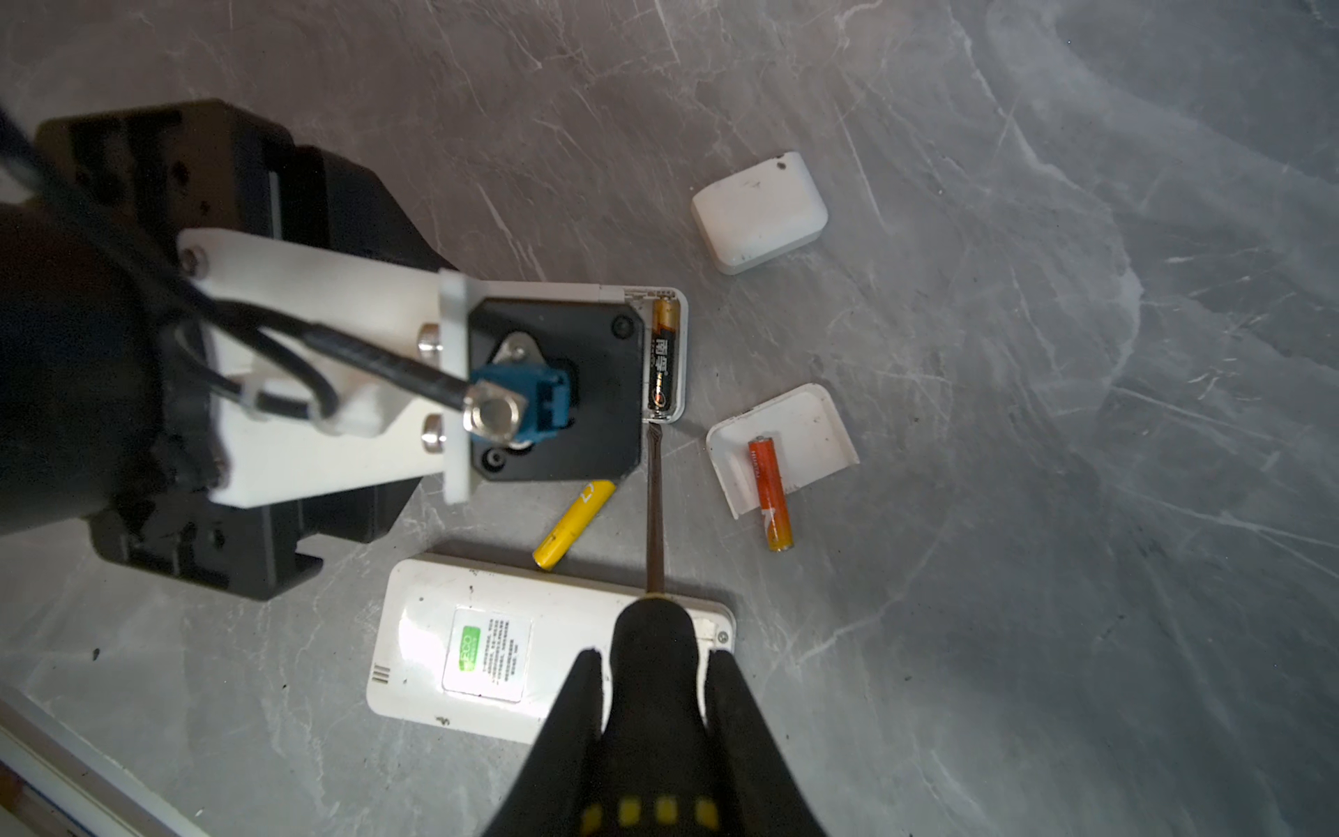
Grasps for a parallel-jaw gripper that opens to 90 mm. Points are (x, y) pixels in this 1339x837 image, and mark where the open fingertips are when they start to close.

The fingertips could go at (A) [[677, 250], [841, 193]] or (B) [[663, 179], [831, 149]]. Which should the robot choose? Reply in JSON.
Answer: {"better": "A", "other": "slips"}

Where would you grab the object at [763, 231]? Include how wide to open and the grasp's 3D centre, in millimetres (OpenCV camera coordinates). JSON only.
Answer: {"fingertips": [[733, 163], [785, 279]], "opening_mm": 59, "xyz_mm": [48, -80, 216]}

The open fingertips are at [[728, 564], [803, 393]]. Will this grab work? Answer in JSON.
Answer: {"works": false, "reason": "finger_hits_object"}

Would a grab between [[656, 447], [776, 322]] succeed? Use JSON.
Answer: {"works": false, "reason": "misses"}

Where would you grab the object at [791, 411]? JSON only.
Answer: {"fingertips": [[722, 513], [837, 378]]}

